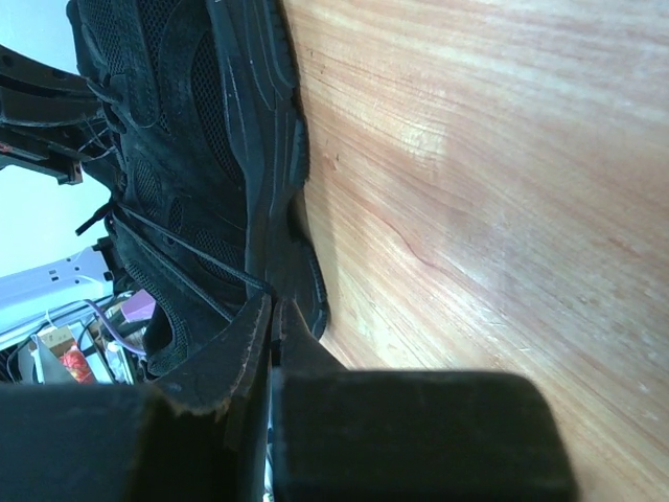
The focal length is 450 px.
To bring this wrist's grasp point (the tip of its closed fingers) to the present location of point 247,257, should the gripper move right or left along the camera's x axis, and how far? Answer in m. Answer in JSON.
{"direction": "left", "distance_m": 0.023}

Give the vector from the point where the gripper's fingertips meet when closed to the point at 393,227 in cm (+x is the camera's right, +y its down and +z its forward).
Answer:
(4.2, -2.6, 2.6)

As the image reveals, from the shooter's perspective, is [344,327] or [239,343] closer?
[239,343]

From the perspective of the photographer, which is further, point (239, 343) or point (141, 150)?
point (141, 150)

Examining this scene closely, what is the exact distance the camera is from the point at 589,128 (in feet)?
0.305

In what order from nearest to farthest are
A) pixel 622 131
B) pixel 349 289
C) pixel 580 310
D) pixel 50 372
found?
pixel 622 131, pixel 580 310, pixel 349 289, pixel 50 372

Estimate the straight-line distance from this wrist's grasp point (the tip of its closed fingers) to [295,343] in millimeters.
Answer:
52

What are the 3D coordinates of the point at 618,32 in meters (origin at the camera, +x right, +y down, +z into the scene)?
(0.049, -0.038, 0.081)

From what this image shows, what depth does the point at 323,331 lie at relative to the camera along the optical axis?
308mm

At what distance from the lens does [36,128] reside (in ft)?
0.918

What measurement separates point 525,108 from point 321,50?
0.290 feet

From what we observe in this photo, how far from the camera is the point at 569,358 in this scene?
0.406ft

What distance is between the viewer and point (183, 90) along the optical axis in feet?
0.593

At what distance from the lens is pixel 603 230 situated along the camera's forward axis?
0.328ft

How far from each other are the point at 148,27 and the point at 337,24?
0.074 metres

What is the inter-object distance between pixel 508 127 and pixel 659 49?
3.4cm

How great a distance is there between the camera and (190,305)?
23.4cm

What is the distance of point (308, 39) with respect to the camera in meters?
0.169

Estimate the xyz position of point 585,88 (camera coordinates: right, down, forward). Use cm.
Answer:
(4.8, -3.1, 9.0)

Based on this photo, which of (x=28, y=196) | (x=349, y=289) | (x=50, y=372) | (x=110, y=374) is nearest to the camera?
(x=349, y=289)

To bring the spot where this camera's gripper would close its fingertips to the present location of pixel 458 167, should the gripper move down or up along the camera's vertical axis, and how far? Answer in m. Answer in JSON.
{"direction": "up", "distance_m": 0.040}

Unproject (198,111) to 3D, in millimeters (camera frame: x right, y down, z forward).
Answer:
(-58, -60, 187)

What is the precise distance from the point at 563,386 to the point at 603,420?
0.012 m

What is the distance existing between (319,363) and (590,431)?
8.8 centimetres

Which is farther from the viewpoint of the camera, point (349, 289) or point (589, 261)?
point (349, 289)

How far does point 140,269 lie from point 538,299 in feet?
0.627

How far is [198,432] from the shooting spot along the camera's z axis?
4.6cm
